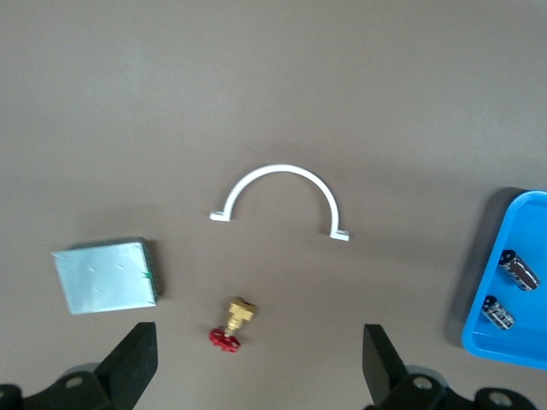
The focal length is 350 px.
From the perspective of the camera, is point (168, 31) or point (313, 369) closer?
point (168, 31)

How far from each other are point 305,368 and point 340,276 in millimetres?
171

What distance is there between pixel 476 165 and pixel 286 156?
0.272m

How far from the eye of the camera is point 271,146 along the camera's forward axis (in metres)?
0.497

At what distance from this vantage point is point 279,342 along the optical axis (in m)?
0.560

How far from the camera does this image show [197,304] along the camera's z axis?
1.808 feet

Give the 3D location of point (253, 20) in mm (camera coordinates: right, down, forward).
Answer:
(-27, -244, 465)

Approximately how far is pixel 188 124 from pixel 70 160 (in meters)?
0.183

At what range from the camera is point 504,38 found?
458 millimetres

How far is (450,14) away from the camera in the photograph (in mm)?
455

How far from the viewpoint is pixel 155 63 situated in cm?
48.0

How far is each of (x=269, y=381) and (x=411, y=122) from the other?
1.516 feet

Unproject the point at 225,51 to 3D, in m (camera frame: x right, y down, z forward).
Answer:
(-0.064, -0.207, 0.474)

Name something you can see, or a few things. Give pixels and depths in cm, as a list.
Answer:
- tray [545,225]: 50.4 cm
- capacitors [498,312]: 50.4 cm
- grey box [105,274]: 50.9 cm

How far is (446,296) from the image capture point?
0.535 m

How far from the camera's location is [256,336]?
55.8 cm

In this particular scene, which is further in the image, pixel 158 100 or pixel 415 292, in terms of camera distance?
pixel 415 292
